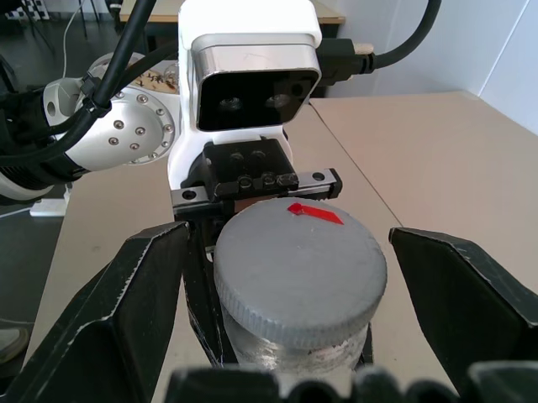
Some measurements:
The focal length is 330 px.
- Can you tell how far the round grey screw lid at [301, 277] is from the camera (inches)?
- It's roughly 3.2 inches from the lens.
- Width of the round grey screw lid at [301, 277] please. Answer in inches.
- My estimate is 1.7 inches.
